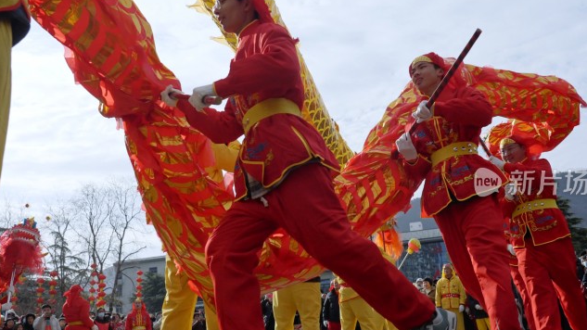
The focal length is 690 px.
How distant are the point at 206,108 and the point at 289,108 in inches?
17.8

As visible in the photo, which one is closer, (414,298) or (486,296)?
(414,298)

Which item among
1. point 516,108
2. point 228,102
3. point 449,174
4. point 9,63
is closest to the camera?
point 9,63

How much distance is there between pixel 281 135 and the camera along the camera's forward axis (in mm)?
3076

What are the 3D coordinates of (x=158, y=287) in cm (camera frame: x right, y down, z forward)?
(-779, 707, 3959)

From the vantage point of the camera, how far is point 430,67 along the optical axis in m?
4.63

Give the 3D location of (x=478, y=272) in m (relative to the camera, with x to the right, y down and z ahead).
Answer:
(1.10, 0.64, 4.04)

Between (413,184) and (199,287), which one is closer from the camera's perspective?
(199,287)

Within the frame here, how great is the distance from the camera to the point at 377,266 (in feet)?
9.72

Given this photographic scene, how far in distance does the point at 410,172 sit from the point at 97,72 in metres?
2.23

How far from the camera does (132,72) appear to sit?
3.59 m

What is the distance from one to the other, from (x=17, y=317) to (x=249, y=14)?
13.1 m

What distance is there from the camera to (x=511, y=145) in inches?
243

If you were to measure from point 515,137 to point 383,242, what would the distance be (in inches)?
80.4

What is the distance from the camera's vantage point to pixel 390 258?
7.94 metres

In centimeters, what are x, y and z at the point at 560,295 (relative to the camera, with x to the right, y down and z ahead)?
(240, 117, 610)

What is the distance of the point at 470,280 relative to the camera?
4.57m

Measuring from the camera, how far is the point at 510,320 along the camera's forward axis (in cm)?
385

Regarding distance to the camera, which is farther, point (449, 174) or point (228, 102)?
point (449, 174)

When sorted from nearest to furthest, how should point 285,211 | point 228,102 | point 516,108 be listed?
1. point 285,211
2. point 228,102
3. point 516,108

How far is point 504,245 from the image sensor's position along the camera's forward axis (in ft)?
13.5

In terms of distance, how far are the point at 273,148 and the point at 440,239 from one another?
2701cm

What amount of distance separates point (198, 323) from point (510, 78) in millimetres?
11429
